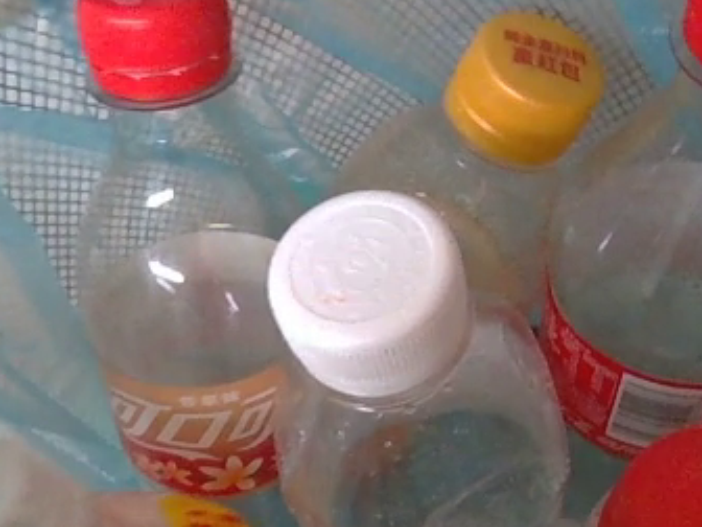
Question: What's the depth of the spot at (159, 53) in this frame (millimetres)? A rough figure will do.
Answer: 163

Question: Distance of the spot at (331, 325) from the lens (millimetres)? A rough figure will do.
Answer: 128

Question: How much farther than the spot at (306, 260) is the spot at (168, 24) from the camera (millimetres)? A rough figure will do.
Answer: 25

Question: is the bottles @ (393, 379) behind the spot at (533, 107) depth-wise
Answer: No

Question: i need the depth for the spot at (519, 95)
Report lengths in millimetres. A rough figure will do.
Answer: 180

